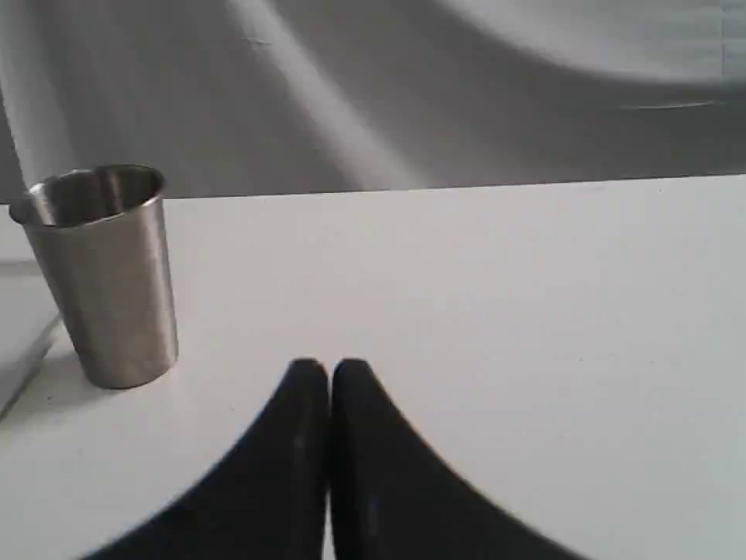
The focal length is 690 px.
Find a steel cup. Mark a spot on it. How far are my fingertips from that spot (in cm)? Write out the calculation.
Where the fingertips would meet: at (335, 415), depth ≈ 12.1 cm
Steel cup: at (104, 273), depth ≈ 39.8 cm
Forward = object depth - fingertip depth = 39.8 - 12.1 = 27.7 cm
Right of the fingertips ≈ -12.7 cm
Down from the fingertips ≈ -2.1 cm
Total distance = √(forward² + right² + down²) = √(27.7² + (-12.7)² + (-2.1)²) = 30.5 cm
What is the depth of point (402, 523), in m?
0.068
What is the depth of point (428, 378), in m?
0.432
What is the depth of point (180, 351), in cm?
47.3
